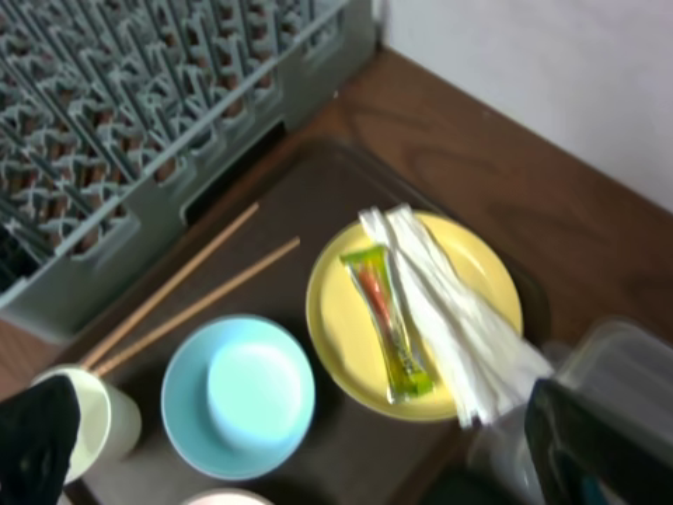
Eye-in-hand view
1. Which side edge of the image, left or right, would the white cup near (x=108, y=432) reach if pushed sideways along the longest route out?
right
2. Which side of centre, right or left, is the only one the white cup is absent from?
right
